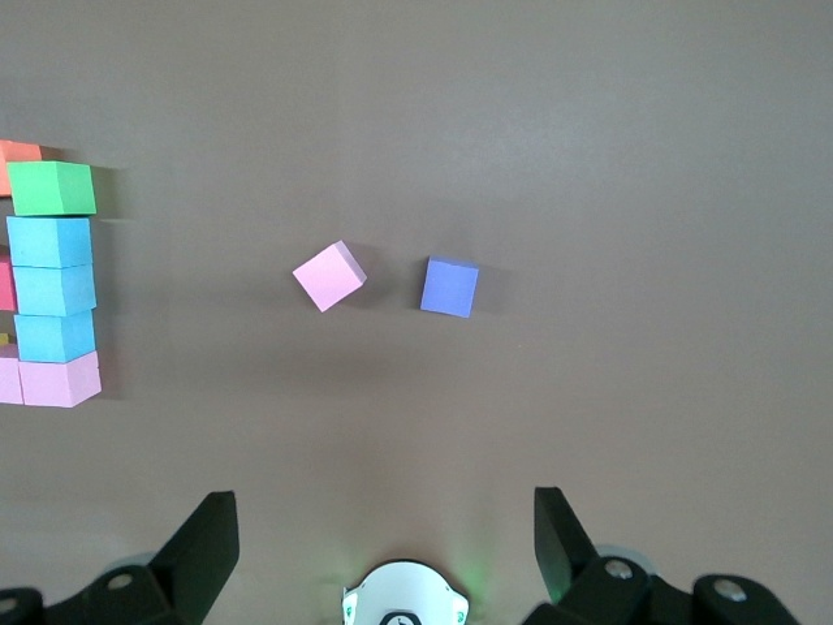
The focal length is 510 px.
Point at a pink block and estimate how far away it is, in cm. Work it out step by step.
Position in the image: (331, 276)
Opposite edges: (317, 256), (344, 295)
Size in the image = √((344 - 317)² + (295 - 256)²) = 47 px
Actual size ≈ 5.6 cm
Depth = focal length · actual size / size in the image = 510 · 5.6 / 47 = 60.8 cm
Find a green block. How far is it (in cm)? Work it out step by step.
Position in the image: (47, 188)
Opposite edges: (51, 162), (51, 215)
Size in the image = 215 - 162 = 53 px
Actual size ≈ 6.2 cm
Depth = focal length · actual size / size in the image = 510 · 6.2 / 53 = 59.7 cm
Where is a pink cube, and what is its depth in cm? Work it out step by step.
Position in the image: (9, 363)
Opposite edges: (11, 344), (11, 402)
Size in the image = 402 - 344 = 58 px
Actual size ≈ 7.7 cm
Depth = focal length · actual size / size in the image = 510 · 7.7 / 58 = 67.7 cm
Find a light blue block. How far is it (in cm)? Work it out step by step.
Position in the image: (42, 241)
Opposite edges: (49, 218), (49, 267)
Size in the image = 267 - 218 = 49 px
Actual size ≈ 6.0 cm
Depth = focal length · actual size / size in the image = 510 · 6.0 / 49 = 62.4 cm
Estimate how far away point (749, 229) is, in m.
0.626
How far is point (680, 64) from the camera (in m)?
0.588
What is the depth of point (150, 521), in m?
0.751
